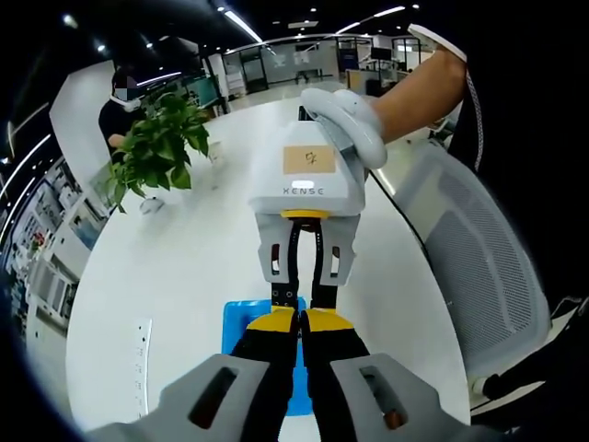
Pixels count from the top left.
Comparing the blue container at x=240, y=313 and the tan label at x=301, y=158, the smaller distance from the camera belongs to the tan label.
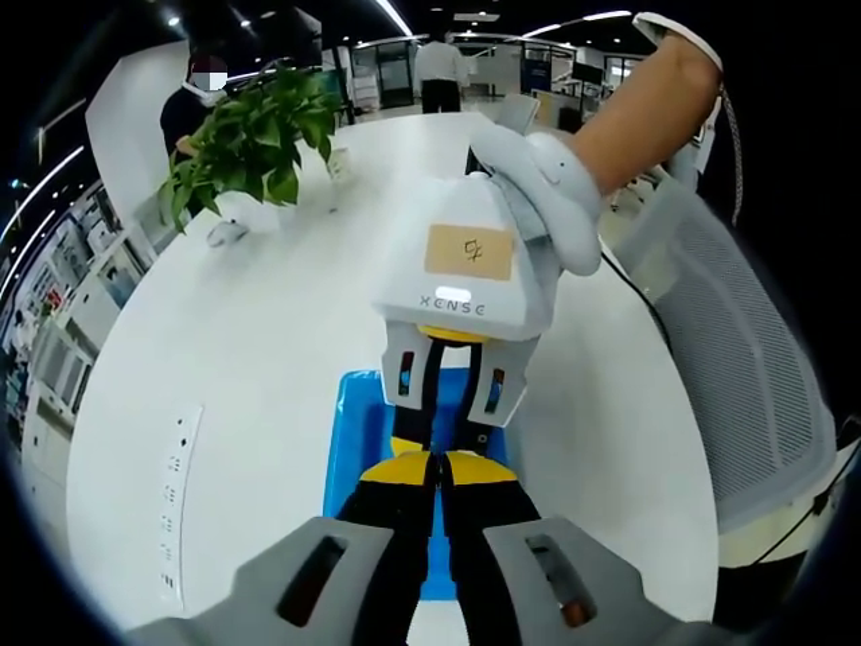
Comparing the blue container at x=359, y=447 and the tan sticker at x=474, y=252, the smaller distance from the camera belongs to the tan sticker.
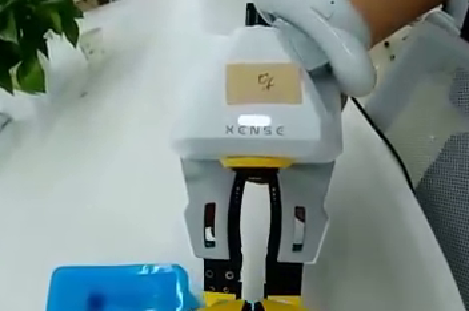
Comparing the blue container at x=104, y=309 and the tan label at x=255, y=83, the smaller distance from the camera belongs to the tan label.
